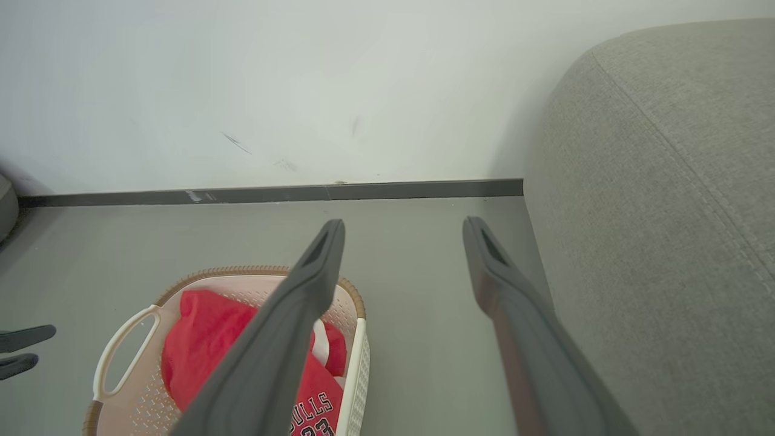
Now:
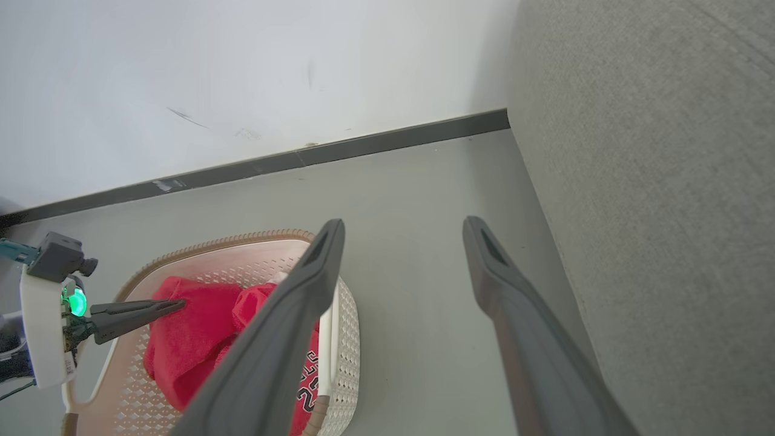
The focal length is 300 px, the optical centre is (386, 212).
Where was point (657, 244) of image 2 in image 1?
[639, 331]
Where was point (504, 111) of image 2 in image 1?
[520, 180]
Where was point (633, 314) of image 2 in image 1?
[616, 385]
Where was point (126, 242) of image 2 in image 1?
[149, 244]
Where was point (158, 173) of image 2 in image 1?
[192, 184]
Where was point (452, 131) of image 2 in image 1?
[470, 190]
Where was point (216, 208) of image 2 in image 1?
[241, 225]
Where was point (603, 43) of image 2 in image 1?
[612, 163]
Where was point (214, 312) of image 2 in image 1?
[237, 327]
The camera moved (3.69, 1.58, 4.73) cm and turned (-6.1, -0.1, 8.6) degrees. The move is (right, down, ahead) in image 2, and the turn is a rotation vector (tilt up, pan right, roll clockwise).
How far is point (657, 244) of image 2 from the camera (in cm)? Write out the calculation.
Match in image 1: (639, 331)
Lens distortion: too large to triangulate
Depth by eye ~ 14.8 cm
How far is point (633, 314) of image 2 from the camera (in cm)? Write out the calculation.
Match in image 1: (616, 385)
Lens distortion: too large to triangulate
Depth by eye ~ 17.0 cm
